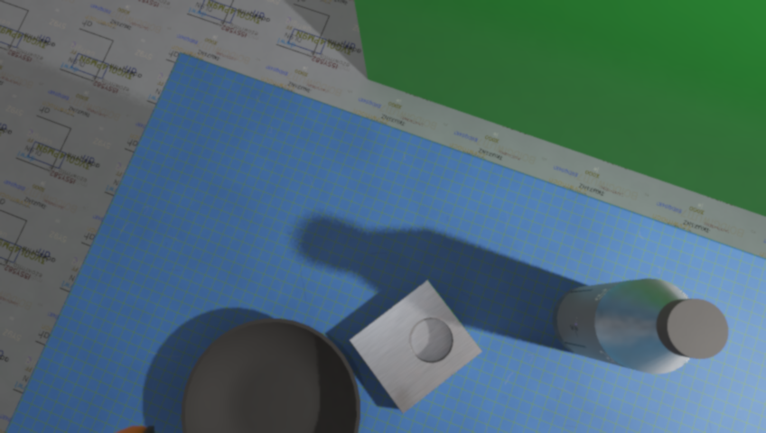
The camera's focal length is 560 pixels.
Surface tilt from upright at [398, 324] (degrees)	90
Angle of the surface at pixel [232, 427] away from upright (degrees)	69
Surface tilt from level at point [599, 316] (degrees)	90
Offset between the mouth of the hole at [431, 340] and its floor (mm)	17
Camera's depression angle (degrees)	80
